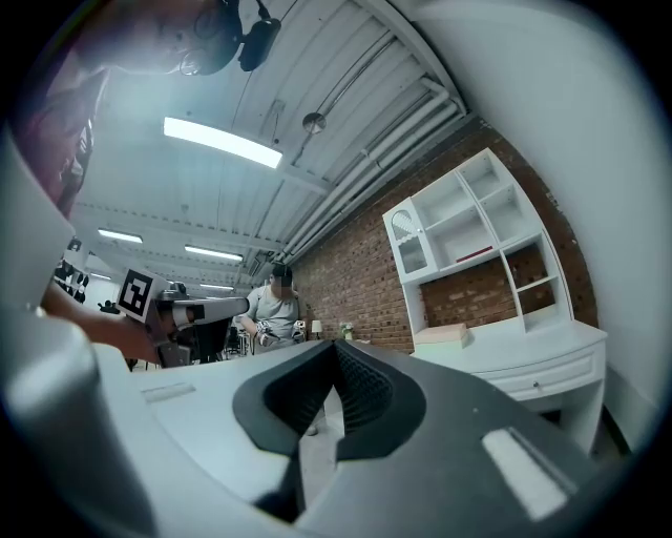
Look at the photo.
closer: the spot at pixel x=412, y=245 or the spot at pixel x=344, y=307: the spot at pixel x=412, y=245
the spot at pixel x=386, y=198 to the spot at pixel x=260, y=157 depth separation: 0.51 m
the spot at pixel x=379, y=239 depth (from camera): 1.81 m
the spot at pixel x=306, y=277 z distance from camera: 3.13 m
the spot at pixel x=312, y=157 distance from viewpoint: 1.75 m
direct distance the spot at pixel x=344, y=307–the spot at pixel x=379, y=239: 1.01 m
